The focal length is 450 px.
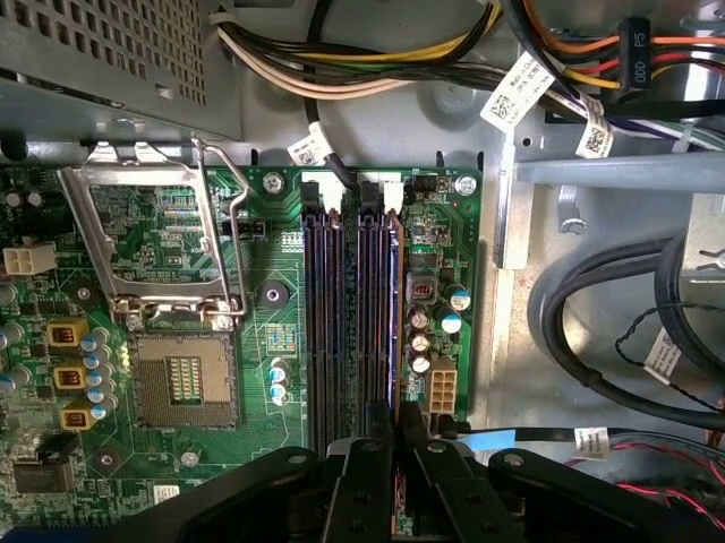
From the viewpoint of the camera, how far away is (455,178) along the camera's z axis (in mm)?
169

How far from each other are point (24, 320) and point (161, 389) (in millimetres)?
61

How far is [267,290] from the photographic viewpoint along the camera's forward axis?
17.7 centimetres

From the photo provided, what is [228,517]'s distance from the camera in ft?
0.28

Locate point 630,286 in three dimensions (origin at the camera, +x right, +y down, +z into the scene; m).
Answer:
(0.117, 0.005, 0.195)

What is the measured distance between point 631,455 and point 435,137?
176mm

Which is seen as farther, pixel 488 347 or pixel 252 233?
pixel 488 347

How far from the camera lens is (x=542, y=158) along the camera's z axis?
0.17 meters

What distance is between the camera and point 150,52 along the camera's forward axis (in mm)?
98

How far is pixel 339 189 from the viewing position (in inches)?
6.19

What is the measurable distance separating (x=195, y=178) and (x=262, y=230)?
0.03 metres

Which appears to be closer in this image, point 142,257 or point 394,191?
point 394,191

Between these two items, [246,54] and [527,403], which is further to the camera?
[527,403]

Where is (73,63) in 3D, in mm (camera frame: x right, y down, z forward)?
(-46, -34, 70)

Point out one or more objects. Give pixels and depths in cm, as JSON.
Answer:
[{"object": "stick", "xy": [391, 328], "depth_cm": 16.9}]

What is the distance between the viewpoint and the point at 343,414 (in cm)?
18.4

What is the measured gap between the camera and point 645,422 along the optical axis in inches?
8.18

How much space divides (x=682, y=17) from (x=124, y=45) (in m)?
0.16
